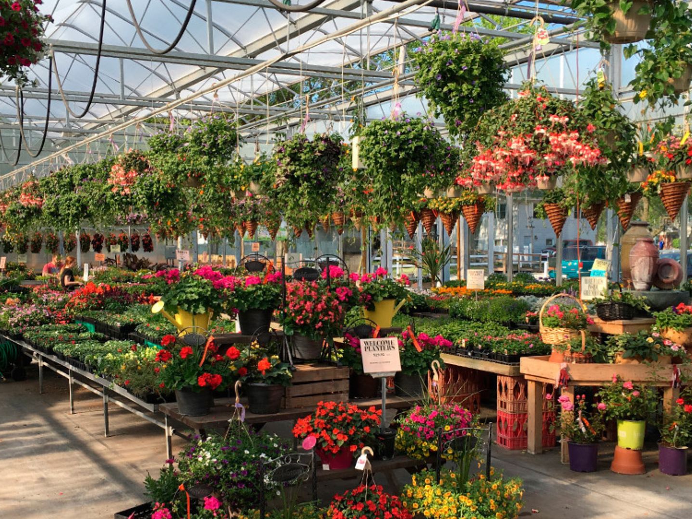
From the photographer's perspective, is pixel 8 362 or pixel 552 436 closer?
pixel 552 436

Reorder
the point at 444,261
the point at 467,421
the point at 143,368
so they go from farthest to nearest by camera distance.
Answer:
the point at 444,261 > the point at 143,368 > the point at 467,421

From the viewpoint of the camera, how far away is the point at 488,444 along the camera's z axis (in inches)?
167

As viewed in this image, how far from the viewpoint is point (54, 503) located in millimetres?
4724

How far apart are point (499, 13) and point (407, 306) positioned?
142 inches

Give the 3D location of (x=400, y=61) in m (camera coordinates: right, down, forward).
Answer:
(0.67, -2.46, 9.61)

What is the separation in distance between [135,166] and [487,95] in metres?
5.60

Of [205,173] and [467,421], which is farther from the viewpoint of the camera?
[205,173]

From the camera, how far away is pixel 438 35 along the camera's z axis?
257 inches

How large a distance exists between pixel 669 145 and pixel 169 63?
8.12 m

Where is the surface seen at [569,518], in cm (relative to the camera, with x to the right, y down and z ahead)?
(128, 149, 450)

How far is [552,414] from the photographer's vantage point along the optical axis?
6057mm

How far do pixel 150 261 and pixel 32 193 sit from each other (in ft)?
30.2

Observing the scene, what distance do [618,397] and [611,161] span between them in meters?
1.63

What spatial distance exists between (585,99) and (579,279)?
2.02 metres

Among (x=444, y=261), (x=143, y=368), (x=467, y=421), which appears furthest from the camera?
(x=444, y=261)

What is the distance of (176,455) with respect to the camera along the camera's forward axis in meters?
5.85

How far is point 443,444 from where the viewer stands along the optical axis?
4.31 metres

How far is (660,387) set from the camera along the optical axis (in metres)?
5.91

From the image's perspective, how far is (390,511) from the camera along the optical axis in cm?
380

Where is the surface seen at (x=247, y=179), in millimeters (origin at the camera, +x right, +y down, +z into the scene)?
(-1184, -965, 9152)

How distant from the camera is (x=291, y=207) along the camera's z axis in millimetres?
8129

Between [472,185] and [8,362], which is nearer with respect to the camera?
[472,185]
